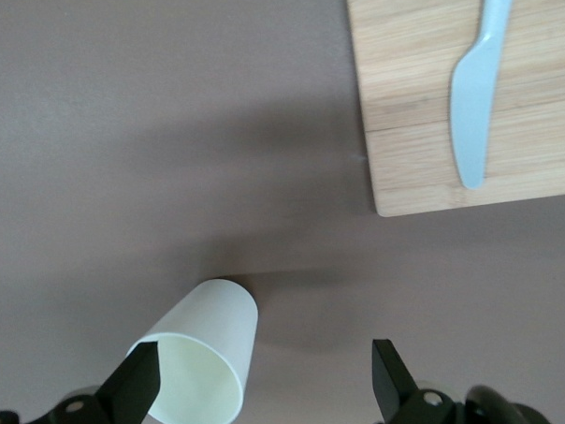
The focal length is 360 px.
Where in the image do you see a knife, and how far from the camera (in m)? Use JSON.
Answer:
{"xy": [474, 91], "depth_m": 0.200}

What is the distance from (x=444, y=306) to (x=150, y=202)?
23.0 centimetres

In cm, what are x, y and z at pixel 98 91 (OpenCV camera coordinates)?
(-12.6, -8.3, 24.9)

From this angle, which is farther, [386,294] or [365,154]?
[386,294]

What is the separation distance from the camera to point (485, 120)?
0.204m

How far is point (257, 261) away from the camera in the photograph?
27.4 centimetres

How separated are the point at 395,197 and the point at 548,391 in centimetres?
20.2

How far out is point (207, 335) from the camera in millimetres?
216

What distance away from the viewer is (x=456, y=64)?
7.80 inches

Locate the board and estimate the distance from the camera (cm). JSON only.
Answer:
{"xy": [409, 128], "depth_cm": 21.3}

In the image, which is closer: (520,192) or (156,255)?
(520,192)

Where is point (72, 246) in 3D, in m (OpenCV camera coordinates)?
(-0.172, 0.028, 0.297)

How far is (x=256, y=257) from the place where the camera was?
0.273 meters

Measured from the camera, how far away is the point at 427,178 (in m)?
0.221

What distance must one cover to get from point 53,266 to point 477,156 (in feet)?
1.091

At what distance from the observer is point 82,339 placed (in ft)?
1.082

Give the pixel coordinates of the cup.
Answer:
(208, 358)

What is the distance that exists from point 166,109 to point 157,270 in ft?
0.416

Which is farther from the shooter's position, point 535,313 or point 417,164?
point 535,313

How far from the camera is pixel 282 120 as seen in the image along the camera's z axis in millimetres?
236
